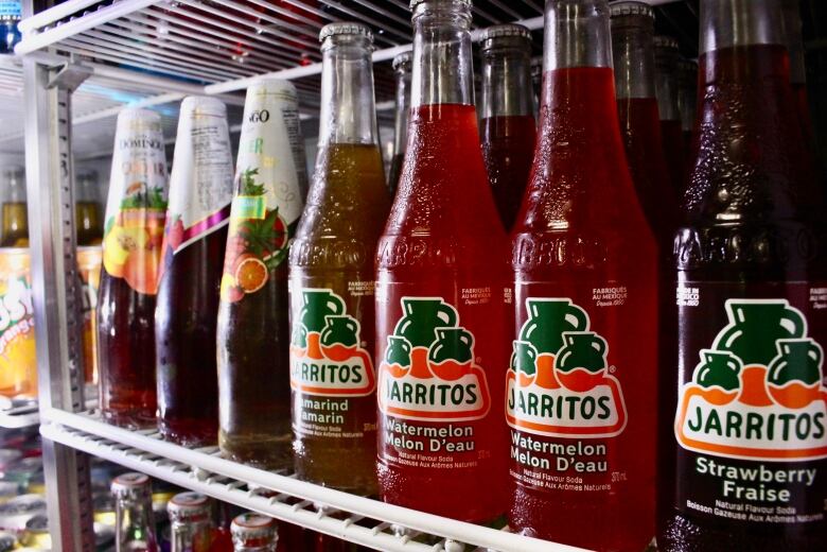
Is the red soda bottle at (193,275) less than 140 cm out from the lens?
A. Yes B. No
A. Yes

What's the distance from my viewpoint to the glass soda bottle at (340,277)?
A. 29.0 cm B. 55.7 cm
B. 55.7 cm

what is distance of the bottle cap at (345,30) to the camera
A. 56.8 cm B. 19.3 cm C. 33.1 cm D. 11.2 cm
A. 56.8 cm

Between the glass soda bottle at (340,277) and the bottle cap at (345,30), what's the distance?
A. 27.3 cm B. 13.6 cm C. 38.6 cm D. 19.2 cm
B. 13.6 cm

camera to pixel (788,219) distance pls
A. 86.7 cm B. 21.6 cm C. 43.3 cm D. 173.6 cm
C. 43.3 cm

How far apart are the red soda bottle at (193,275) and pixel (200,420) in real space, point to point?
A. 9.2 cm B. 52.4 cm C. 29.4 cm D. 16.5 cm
A. 9.2 cm

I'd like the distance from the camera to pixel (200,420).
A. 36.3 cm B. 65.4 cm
B. 65.4 cm

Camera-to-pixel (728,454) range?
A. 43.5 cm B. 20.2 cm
A. 43.5 cm

